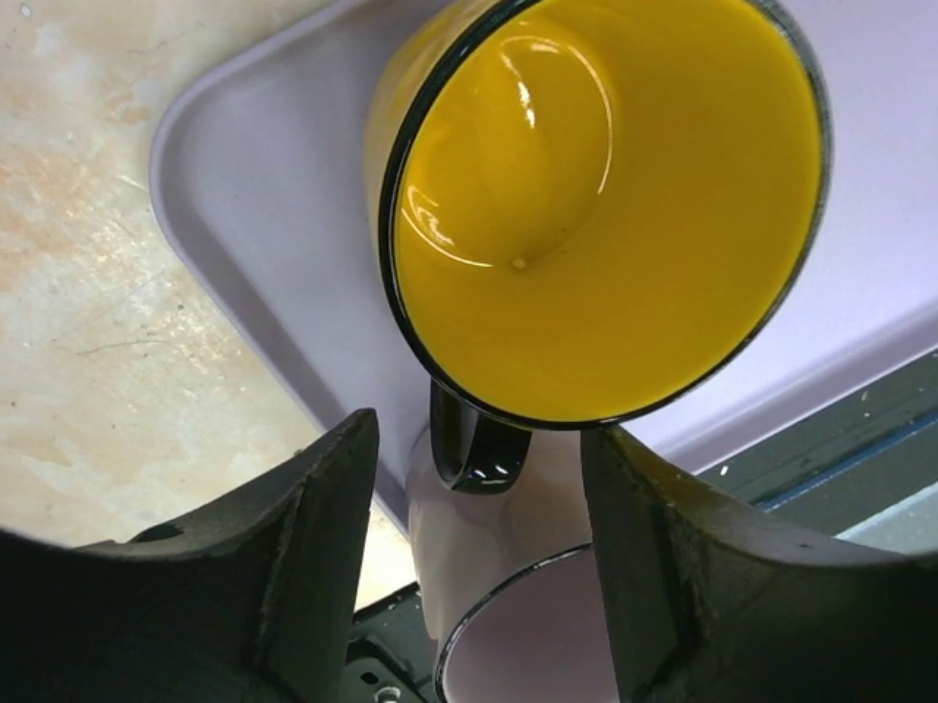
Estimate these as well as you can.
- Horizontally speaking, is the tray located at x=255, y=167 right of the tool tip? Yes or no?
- no
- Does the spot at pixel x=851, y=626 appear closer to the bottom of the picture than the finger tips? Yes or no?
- yes
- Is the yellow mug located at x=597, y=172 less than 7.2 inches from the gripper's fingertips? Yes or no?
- yes
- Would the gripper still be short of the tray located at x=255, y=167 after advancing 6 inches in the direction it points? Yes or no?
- no
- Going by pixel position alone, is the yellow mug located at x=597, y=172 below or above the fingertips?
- above
